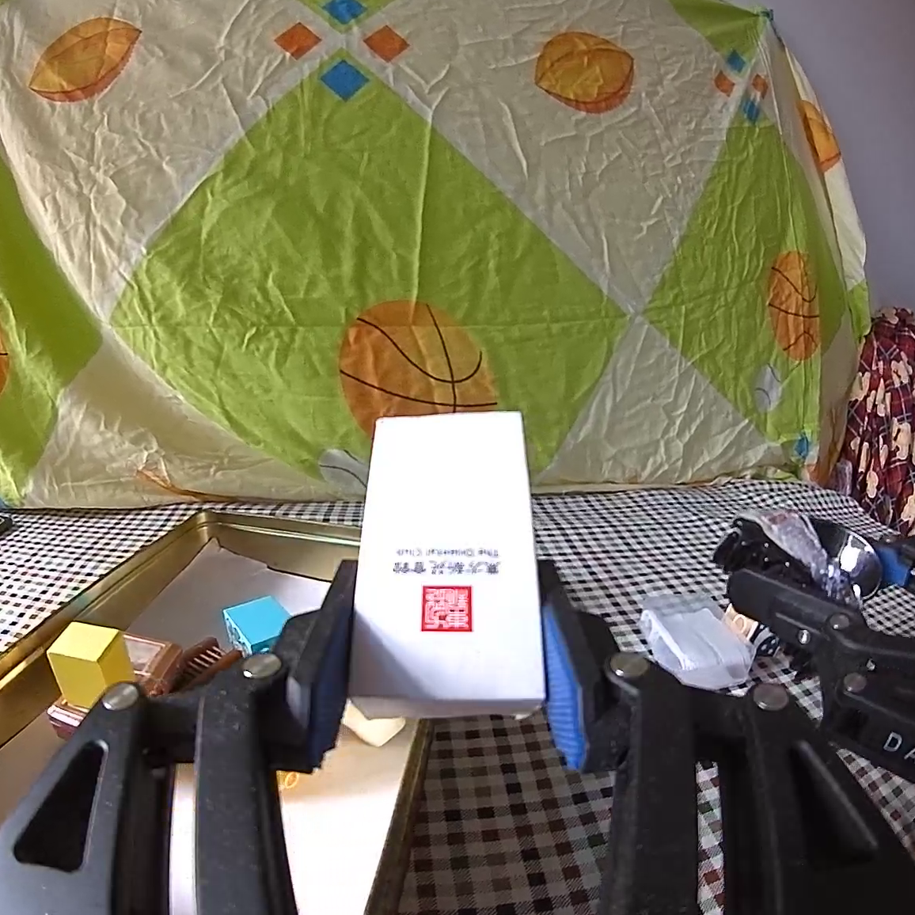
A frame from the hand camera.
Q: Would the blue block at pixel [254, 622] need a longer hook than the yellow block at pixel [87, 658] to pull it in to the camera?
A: yes
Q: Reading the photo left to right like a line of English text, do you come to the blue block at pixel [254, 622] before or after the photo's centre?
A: before
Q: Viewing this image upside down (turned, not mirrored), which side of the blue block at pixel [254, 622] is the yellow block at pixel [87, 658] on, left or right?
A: right
